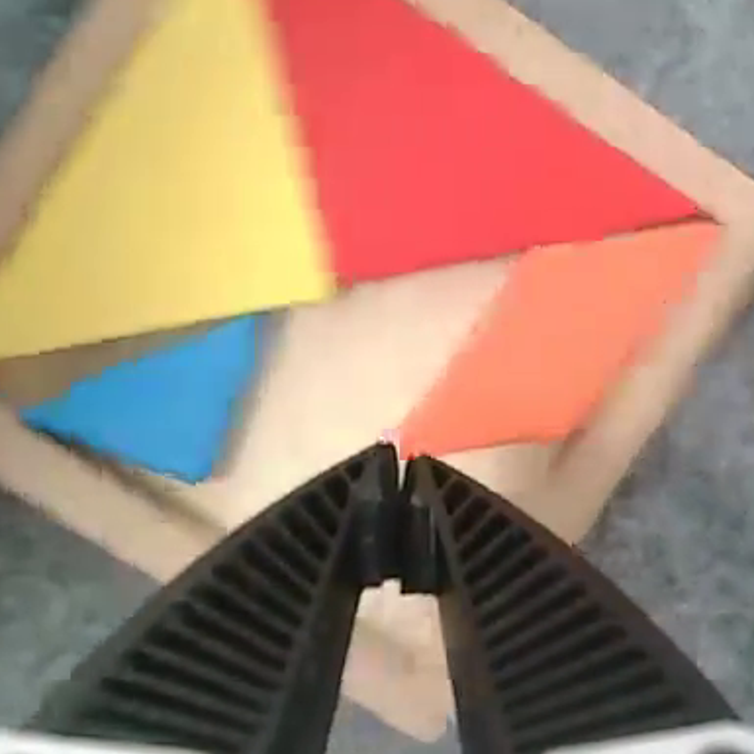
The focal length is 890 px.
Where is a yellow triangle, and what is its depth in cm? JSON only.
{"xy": [165, 210], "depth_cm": 16.7}
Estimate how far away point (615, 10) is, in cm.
17.4
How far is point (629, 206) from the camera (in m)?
0.170
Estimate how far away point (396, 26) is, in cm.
16.7
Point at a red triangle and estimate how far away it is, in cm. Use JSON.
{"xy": [447, 140], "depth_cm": 16.8}
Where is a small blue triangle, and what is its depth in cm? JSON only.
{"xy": [155, 400], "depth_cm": 17.0}
